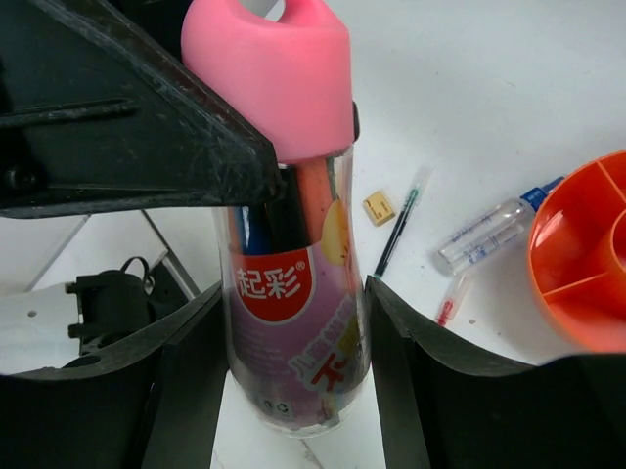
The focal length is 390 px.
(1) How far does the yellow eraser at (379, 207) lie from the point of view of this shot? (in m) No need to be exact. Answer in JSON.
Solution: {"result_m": 0.42}
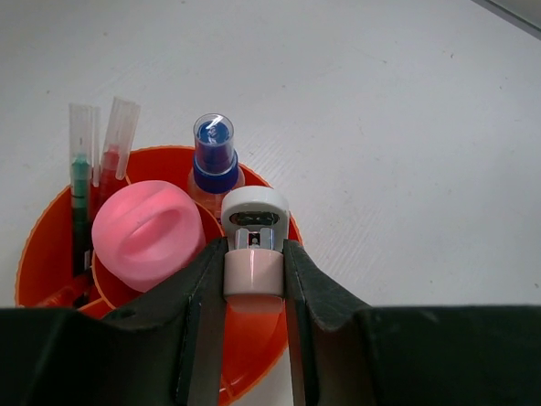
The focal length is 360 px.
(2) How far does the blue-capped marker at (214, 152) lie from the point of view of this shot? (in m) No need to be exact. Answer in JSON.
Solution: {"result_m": 0.15}
